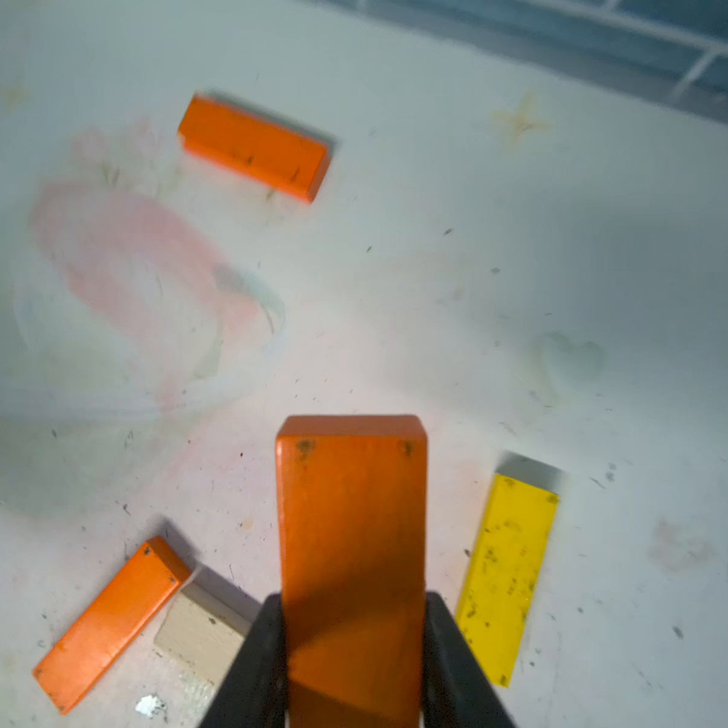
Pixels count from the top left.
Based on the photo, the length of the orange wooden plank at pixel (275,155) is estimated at 9.3 centimetres.
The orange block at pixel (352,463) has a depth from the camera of 7.6 centimetres.
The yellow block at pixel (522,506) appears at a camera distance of 20.3 centimetres.
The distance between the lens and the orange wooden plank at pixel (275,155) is 24.4 centimetres.
